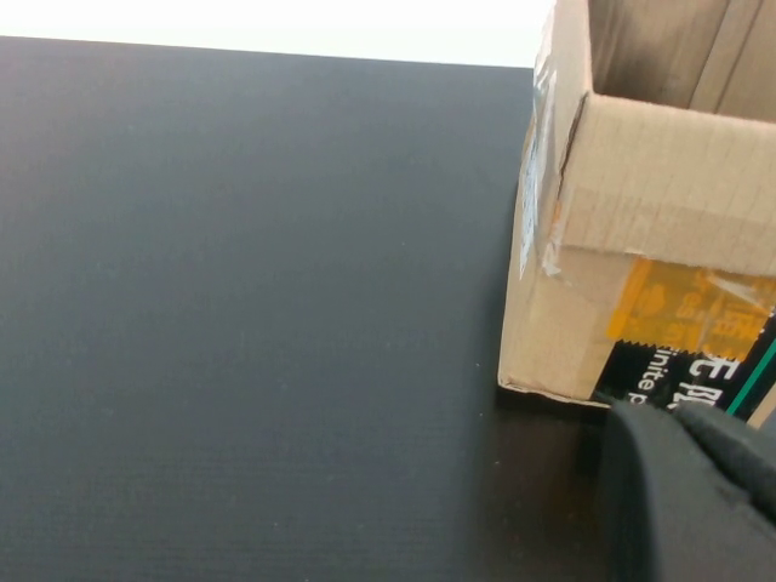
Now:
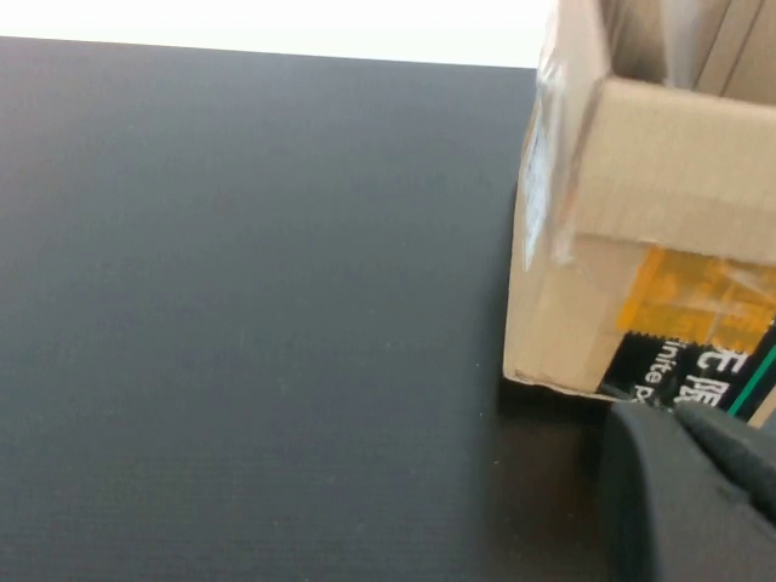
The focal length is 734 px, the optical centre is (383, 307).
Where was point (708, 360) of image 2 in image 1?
[700, 368]
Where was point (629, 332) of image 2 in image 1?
[620, 341]
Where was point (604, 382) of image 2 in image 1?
[597, 390]
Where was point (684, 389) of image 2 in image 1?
[677, 396]
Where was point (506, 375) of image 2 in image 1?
[500, 382]
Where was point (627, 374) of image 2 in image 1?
[620, 381]
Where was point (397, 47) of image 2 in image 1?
[396, 50]
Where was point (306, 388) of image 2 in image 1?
[300, 397]
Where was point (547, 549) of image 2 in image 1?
[538, 558]
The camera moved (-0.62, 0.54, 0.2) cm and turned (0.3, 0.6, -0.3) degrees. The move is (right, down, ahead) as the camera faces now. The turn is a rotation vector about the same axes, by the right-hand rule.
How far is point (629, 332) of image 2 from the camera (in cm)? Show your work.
Same point in image 1: (620, 341)
Lens distortion: small
With the camera's turn undone = (620, 341) rotated by (-0.3, -0.6, 0.3) degrees = (611, 346)
Shift in x = 611 − 629 = -18 px
Pixels from centre = 611 − 383 = 228 px
Depth = (focal length × move right − pixels from centre × move ahead) / shift = (734 × (-0.62) − 228 × 0.2) / (-18) = (-455.08 − 45.6) / (-18) = -500.68 / (-18) = 27.8 cm
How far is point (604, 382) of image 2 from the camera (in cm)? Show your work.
Same point in image 1: (597, 390)
Lens distortion: small
With the camera's turn undone = (597, 390) rotated by (-0.3, -0.6, 0.3) degrees = (588, 395)
Shift in x = 588 − 604 = -16 px
Pixels from centre = 588 − 383 = 205 px
Depth = (focal length × move right − pixels from centre × move ahead) / shift = (734 × (-0.62) − 205 × 0.2) / (-16) = (-455.08 − 41) / (-16) = -496.08 / (-16) = 31.0 cm
